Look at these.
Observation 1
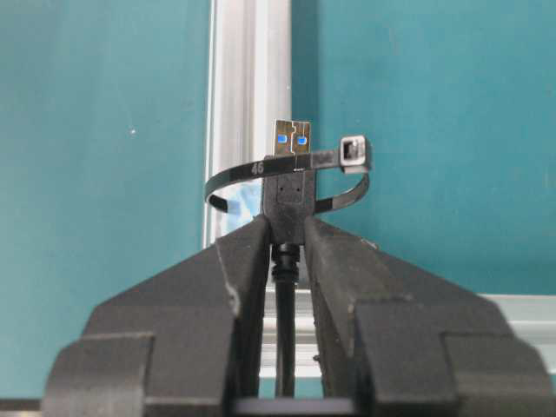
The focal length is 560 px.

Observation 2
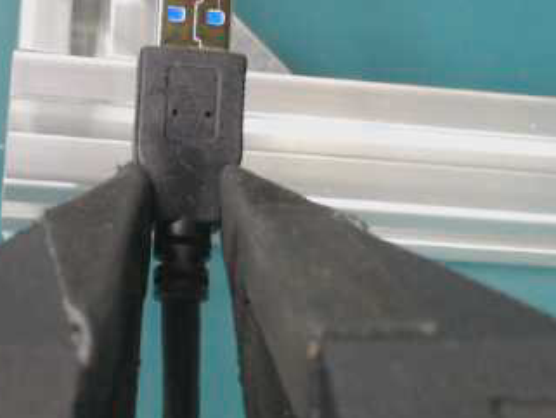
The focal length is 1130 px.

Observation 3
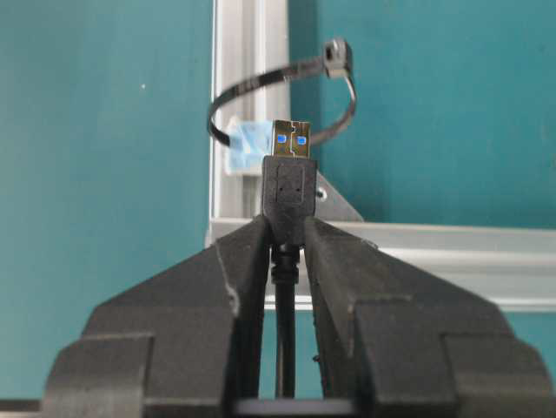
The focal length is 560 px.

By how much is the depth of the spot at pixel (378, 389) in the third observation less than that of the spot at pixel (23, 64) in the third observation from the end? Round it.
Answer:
7 in
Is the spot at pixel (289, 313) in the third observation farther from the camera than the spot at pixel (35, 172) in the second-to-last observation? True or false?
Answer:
false
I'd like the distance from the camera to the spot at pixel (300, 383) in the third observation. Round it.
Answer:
about 9 in
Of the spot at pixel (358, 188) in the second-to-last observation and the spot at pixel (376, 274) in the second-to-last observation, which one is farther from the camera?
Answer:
the spot at pixel (358, 188) in the second-to-last observation
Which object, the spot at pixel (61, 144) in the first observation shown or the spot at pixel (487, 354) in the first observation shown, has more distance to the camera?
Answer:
the spot at pixel (61, 144) in the first observation shown
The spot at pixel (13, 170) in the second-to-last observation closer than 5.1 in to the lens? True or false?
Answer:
false
